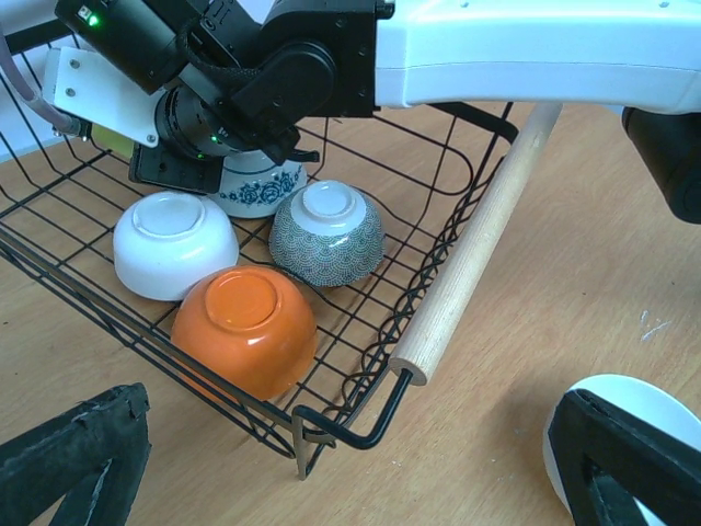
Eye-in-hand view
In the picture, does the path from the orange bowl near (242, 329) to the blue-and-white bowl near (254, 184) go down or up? up
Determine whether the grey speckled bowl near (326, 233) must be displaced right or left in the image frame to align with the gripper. right
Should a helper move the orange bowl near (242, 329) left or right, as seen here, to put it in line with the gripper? right
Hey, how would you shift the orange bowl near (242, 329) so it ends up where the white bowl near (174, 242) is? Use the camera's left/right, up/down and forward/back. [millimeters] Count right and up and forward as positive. -70, 63, 53
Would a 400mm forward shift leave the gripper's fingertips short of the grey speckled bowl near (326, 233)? no
